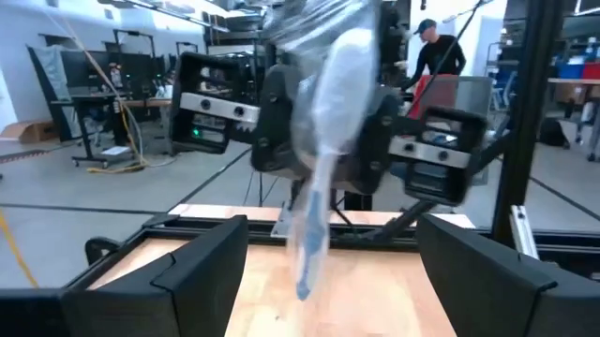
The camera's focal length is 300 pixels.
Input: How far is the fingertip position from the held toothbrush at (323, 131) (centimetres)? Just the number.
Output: 3.3
